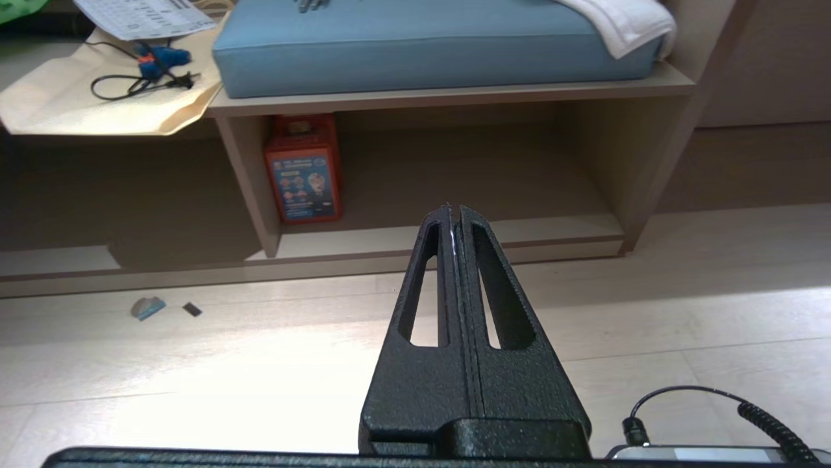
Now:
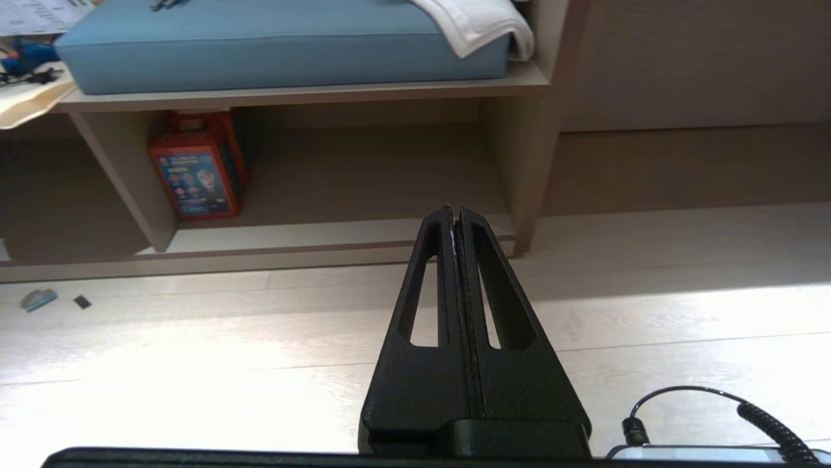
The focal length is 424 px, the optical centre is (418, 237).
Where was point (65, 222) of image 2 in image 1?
[164, 228]
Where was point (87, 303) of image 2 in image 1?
[197, 310]
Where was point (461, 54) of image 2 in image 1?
[617, 55]
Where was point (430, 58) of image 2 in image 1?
[581, 59]
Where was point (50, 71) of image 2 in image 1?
[189, 76]
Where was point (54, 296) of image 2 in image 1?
[162, 304]
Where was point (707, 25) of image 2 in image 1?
[793, 20]
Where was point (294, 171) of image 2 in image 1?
[385, 172]
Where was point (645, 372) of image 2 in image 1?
[776, 369]
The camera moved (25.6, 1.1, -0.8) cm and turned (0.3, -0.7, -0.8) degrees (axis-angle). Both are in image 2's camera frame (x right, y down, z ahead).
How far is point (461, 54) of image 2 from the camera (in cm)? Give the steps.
Same point in image 1: (617, 55)
Lens distortion: small
Corrected for the turn = (617, 55) rotated by (-0.3, 0.7, 0.8) degrees = (625, 59)
Shift in x = 625 − 461 = 164 px
Pixels from centre = 625 − 418 = 207 px
Depth = (focal length × move right − pixels from centre × move ahead) / shift = (424 × 25.6 − 207 × (-0.8)) / 164 = (10854.4 − (-165.6)) / 164 = 11020 / 164 = 67.2 cm
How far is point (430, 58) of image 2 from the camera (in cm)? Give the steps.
Same point in image 1: (581, 59)
Lens distortion: small
Corrected for the turn = (581, 59) rotated by (-0.3, 0.7, 0.8) degrees = (589, 63)
Shift in x = 589 − 430 = 159 px
Pixels from centre = 589 − 418 = 171 px
Depth = (focal length × move right − pixels from centre × move ahead) / shift = (424 × 25.6 − 171 × (-0.8)) / 159 = (10854.4 − (-136.8)) / 159 = 10991.2 / 159 = 69.1 cm
